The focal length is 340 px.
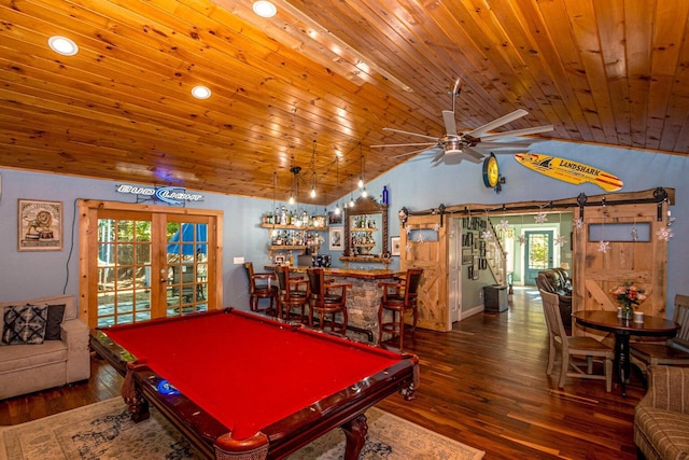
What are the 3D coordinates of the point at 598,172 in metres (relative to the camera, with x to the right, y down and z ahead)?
(3.52, -0.79, 4.75)

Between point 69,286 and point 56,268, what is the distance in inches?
11.4

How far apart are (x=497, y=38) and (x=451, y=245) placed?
4.51 meters

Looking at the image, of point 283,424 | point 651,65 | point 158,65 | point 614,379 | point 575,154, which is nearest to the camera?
point 283,424

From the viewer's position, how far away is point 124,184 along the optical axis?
5.24 meters

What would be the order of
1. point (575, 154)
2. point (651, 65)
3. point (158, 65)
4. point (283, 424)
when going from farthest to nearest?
1. point (575, 154)
2. point (158, 65)
3. point (651, 65)
4. point (283, 424)

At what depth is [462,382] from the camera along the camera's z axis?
3.88 metres

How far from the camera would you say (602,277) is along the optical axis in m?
4.68

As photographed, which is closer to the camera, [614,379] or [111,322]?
[614,379]

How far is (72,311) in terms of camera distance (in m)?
4.21

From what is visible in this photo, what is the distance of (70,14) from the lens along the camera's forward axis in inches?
99.4

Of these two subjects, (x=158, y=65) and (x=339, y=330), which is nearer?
(x=158, y=65)

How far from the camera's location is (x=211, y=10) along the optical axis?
2.70m

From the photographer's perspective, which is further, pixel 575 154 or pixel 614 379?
pixel 575 154

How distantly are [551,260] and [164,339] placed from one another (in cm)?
1252

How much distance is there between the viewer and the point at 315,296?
5016 millimetres

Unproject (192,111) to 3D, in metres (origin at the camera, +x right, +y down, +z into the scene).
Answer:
(-1.73, -1.34, 3.88)

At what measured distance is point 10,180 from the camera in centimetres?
430

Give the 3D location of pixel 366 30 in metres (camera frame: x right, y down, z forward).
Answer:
(0.18, -1.58, 2.71)

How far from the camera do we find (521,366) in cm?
438

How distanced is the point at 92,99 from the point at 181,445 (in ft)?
10.8

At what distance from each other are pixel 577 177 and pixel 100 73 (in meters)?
5.88

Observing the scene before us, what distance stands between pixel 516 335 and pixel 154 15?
21.1 feet
